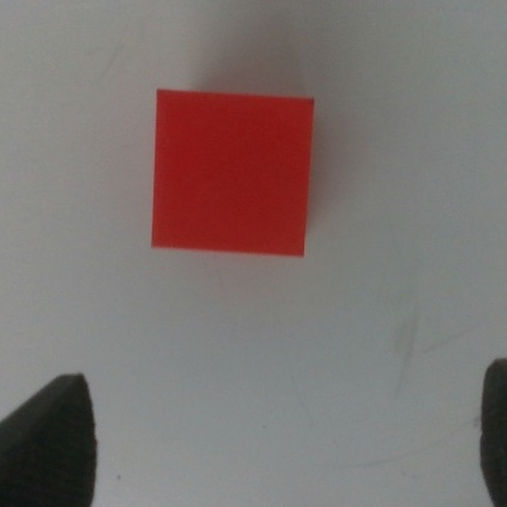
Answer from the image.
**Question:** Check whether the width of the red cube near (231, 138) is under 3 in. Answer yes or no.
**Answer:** yes

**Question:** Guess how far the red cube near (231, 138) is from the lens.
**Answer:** about 19.3 cm

